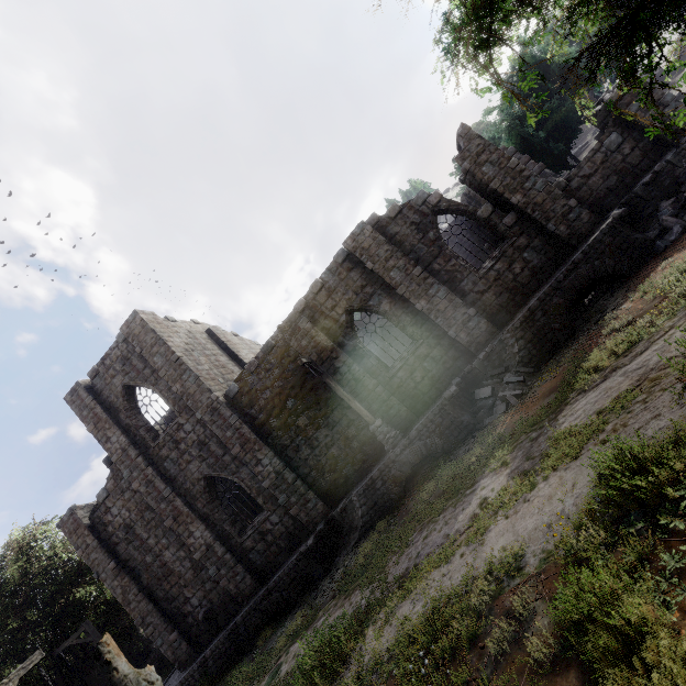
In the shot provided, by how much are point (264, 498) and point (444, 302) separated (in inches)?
449

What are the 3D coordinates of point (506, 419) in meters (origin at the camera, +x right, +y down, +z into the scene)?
(4.85, 2.27, 10.48)

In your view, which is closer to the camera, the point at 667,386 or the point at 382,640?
the point at 667,386

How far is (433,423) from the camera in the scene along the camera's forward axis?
12318 millimetres

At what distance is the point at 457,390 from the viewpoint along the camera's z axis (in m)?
12.5

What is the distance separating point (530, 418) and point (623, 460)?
4378 mm

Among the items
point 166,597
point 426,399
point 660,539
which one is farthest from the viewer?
point 166,597

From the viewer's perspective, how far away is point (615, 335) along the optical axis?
29.3 feet

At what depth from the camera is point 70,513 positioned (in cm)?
1721

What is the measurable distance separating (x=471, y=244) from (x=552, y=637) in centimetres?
3234

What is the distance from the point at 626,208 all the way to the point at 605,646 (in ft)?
41.9

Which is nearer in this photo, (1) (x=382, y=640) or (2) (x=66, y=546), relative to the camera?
(1) (x=382, y=640)

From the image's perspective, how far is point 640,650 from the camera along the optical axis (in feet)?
10.9

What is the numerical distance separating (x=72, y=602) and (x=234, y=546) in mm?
11973

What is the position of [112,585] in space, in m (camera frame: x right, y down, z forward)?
(-10.92, 11.49, 16.70)

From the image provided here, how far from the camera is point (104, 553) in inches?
660

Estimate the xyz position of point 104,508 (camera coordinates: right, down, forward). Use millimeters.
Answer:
(-11583, 8047, 17119)

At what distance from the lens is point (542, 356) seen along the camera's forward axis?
38.3 ft

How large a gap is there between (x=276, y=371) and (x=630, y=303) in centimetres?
1254

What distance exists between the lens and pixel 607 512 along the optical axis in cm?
486

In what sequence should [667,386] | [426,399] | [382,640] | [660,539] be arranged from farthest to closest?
[426,399]
[382,640]
[667,386]
[660,539]

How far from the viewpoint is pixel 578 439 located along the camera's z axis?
6.60 metres

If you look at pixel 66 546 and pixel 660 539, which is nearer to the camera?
pixel 660 539
